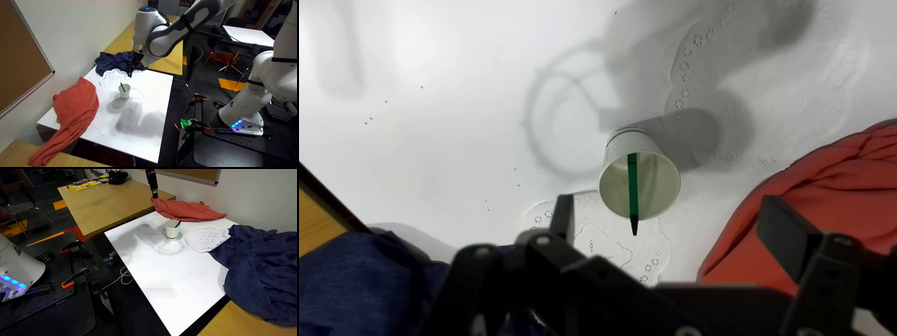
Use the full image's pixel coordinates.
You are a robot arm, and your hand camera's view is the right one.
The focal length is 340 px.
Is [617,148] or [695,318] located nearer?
[695,318]

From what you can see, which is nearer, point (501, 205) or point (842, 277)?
point (842, 277)

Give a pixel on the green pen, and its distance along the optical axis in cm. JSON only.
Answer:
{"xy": [632, 187], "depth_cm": 40.1}

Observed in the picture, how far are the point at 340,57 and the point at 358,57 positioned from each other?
0.068ft

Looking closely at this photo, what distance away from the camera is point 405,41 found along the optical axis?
382mm

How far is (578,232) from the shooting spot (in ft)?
1.697

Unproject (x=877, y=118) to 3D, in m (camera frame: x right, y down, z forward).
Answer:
(0.363, -0.067, 0.451)

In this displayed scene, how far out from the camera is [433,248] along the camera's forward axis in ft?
1.700

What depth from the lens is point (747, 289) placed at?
0.314ft

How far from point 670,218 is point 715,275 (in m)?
0.116

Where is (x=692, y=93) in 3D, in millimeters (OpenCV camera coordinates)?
(113, -94, 426)

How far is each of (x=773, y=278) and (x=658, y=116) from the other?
0.960 feet

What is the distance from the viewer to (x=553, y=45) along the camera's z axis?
391 mm

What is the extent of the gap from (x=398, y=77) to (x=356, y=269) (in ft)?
0.837

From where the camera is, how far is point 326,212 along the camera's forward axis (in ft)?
1.566

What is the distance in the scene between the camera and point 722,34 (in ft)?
1.289

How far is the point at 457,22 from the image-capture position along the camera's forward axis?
0.376 metres

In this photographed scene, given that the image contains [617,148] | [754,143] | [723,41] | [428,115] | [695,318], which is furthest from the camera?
[754,143]
